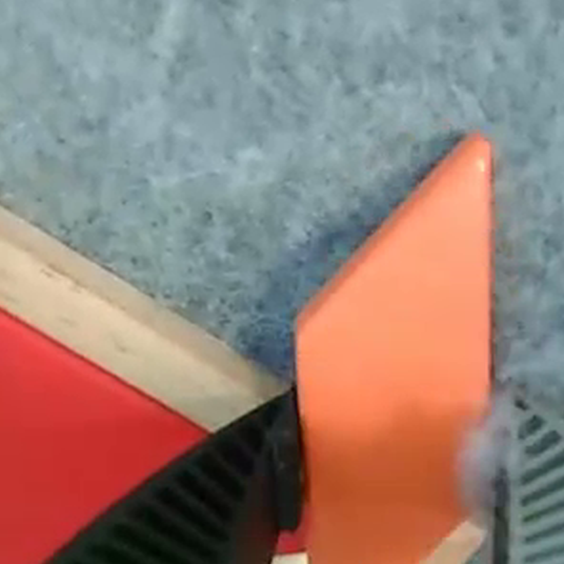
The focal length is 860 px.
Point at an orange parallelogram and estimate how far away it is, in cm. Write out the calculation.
Pixel: (393, 361)
Endpoints: (297, 391), (487, 393)
Span in the image = √((487 − 297)² + (393 − 391)²) = 190 px
Physical span ≈ 2.5 cm
Depth = focal length × physical span ÷ span in the image = 860 × 2.5 ÷ 190 = 11.3 cm
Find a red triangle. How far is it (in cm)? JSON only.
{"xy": [12, 437], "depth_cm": 12.2}
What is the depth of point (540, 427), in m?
0.111
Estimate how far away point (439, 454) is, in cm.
11.7
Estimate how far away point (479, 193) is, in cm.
10.5
